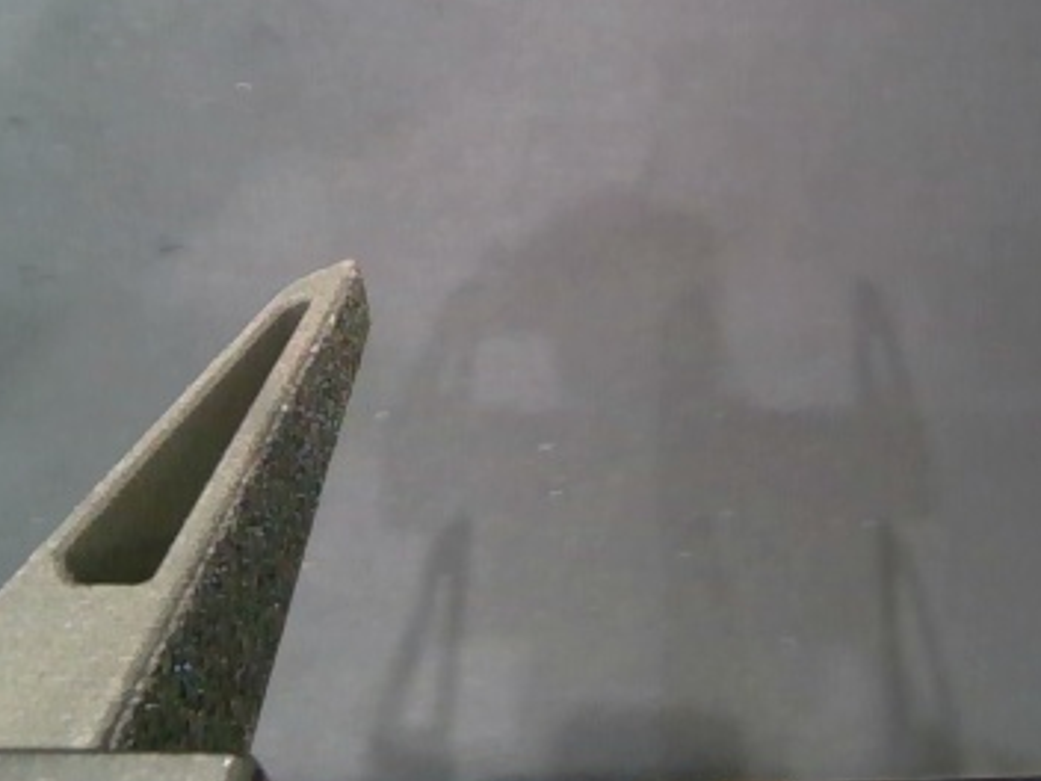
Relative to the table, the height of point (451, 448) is 0.000 meters.
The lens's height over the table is 0.227 meters.
